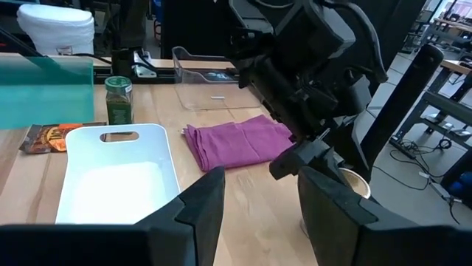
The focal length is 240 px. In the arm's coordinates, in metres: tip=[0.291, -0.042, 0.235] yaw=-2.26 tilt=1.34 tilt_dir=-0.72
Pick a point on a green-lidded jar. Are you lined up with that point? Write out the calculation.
Green-lidded jar: pixel (119, 86)
Spot straight below the gripper: below the image
Gap right in the image ≈ -0.207 m
Gap up in the image ≈ 0.320 m
Image right, in the arm's axes = (cos(yaw), sin(yaw)) = (cos(-2.26), sin(-2.26)) = (-0.636, -0.772)
Image up, in the arm's axes = (-sin(yaw), cos(yaw)) = (0.772, -0.636)
Move = gap right × image right + gap up × image up = -0.207 × (-0.636, -0.772) + 0.320 × (0.772, -0.636) = (0.379, -0.044) m
Target = tip + move = (0.291, -0.042) + (0.379, -0.044) = (0.670, -0.086) m
Length of the move = √(0.379² + (-0.044)²) = 0.382 m
Lined up (within 0.02 m)? 0.382 ≥ 0.02, so no
